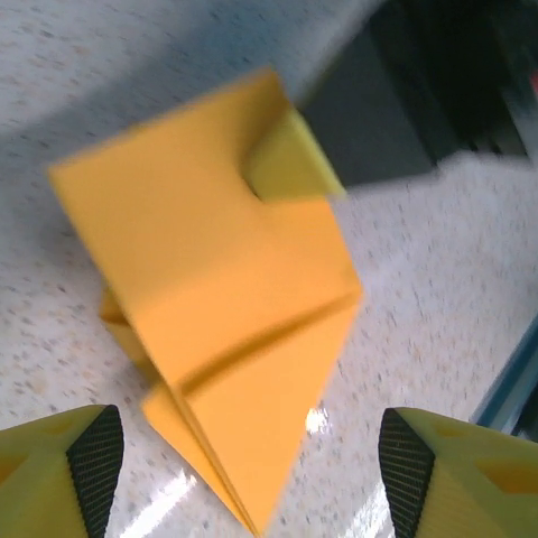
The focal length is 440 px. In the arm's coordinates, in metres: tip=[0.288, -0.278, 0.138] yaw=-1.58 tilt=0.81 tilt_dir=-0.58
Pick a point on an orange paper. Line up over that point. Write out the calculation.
Orange paper: pixel (233, 296)
Going straight down, the gripper lands at: (116, 385)
Gap right in the picture ≈ 0.036 m
Gap up in the picture ≈ 0.039 m
Picture right, in the arm's axes = (cos(yaw), sin(yaw)) = (cos(-1.58), sin(-1.58)) = (-0.009, -1.000)
Picture up, in the arm's axes = (-sin(yaw), cos(yaw)) = (1.000, -0.009)
Move = gap right * picture right + gap up * picture up = 0.036 * (-0.009, -1.000) + 0.039 * (1.000, -0.009) = (0.039, -0.036) m
Target = tip + move = (0.288, -0.278) + (0.039, -0.036) = (0.327, -0.314) m
Length of the move = sqrt(0.039^2 + (-0.036)^2) = 0.053 m
Lined up before moving (within 0.02 m)? 0.053 >= 0.02, so no
